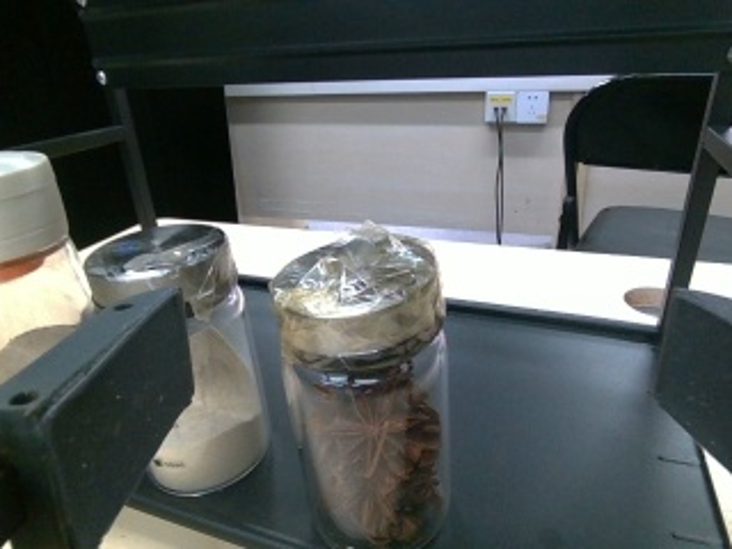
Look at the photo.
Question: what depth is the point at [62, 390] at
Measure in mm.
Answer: ~64 mm

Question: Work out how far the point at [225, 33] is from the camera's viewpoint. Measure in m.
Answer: ~0.340 m

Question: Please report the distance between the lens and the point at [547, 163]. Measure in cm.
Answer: ~153.3 cm

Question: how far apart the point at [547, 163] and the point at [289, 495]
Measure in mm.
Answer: ~1489 mm

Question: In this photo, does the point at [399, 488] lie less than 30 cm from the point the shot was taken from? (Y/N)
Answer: Y

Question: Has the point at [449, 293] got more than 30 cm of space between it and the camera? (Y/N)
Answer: Y

